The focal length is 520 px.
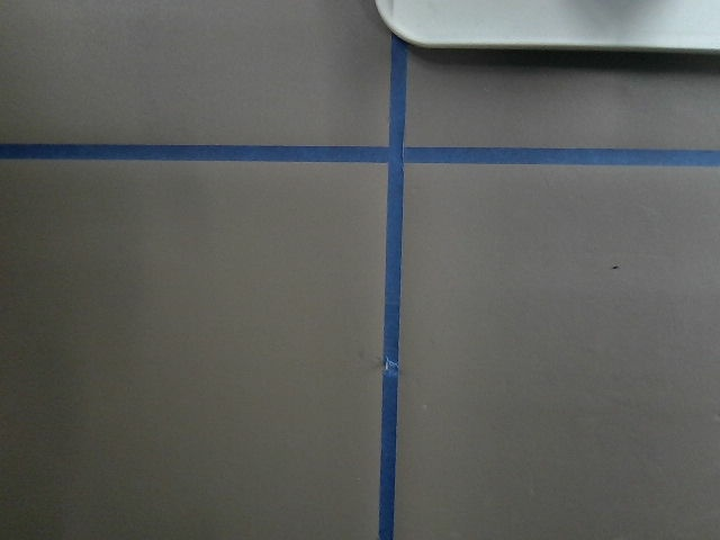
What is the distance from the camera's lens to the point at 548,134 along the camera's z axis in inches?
12.58

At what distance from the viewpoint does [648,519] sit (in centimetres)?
33.4

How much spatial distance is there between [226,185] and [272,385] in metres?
0.133

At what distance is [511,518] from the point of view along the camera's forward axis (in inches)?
13.37

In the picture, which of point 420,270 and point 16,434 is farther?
point 16,434

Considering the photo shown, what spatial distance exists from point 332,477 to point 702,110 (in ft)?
1.063

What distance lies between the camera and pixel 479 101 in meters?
0.321

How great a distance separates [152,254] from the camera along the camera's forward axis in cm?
34.2

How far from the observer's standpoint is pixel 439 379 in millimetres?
336

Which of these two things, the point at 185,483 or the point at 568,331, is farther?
the point at 185,483

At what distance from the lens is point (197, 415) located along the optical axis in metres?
0.348

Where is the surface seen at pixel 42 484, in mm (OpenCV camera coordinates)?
(-220, 146, 359)

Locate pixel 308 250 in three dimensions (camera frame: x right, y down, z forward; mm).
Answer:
(-33, -15, 335)

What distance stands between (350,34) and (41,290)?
26.2 cm

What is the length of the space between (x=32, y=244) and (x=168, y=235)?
9.3 centimetres

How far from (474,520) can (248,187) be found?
261 mm

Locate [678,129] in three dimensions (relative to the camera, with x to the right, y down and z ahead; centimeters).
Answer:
(19.2, -8.6, 31.4)

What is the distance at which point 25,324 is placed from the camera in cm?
35.1

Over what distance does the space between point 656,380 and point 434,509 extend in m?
0.163

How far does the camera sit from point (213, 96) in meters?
0.331
